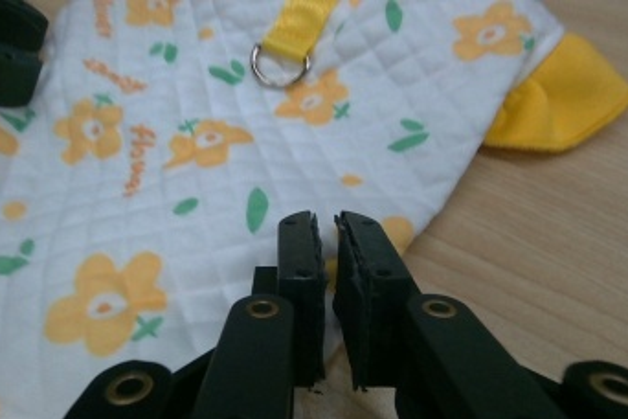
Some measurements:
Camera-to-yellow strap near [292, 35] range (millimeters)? 162
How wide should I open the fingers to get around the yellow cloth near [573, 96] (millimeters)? 29
